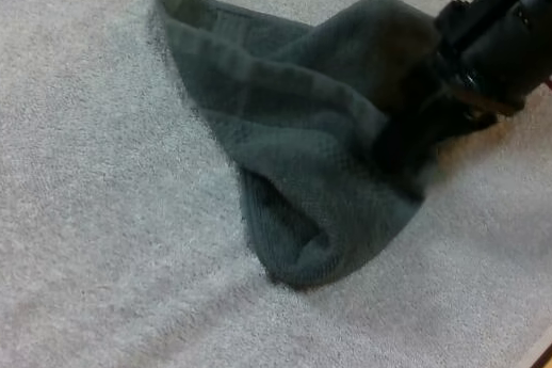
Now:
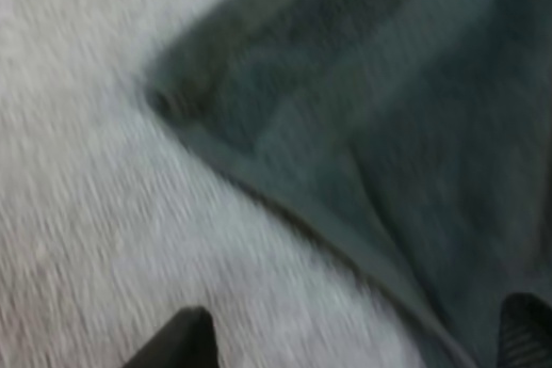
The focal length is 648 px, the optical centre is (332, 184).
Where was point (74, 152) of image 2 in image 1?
out of view
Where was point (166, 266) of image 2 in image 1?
[25, 137]
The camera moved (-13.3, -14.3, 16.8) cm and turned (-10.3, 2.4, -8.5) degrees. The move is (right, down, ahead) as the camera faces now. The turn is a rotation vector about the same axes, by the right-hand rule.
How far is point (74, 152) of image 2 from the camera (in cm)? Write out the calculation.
Same point in image 1: out of view, so can't triangulate
Depth by eye ≈ 18.7 cm
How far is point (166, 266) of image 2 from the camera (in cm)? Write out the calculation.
Same point in image 1: (25, 137)
Lens distortion: small
With the camera's turn undone = (25, 137) rotated by (10.3, -2.4, 8.5) degrees = (-1, -35)
Disparity in y = -35 − 266 = -301 px
Pixels from centre = -35 − 184 = -219 px
Depth = (focal length × move down − pixels from centre × move ahead) / disparity = (648 × (-14.3) − (-219) × 16.8) / (-301) = (-9266.4 − (-3679.2)) / (-301) = -5587.2 / (-301) = 18.6 cm
